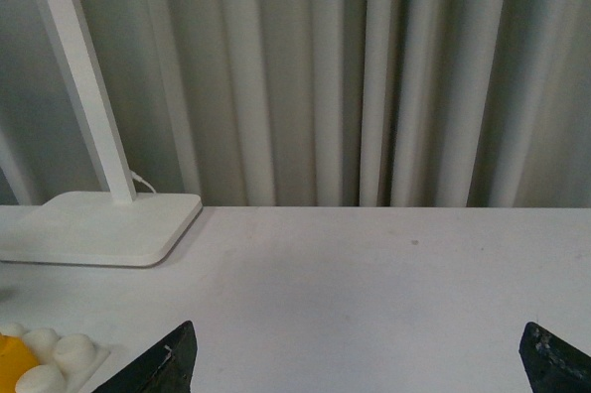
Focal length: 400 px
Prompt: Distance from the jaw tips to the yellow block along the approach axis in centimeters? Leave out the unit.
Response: 11.8

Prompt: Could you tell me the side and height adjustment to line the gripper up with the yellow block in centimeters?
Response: 21.6 to the left; 13.6 down

